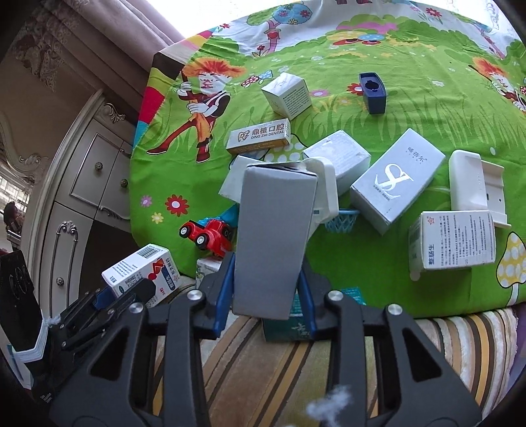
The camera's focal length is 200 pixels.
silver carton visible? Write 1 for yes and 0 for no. 1
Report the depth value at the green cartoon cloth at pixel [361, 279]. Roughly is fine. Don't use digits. Fourteen centimetres.
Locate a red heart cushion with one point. No red heart cushion in this image.
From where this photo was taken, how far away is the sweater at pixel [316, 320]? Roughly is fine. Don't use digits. Can't see any sweater.
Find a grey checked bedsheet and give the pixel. No grey checked bedsheet in this image.
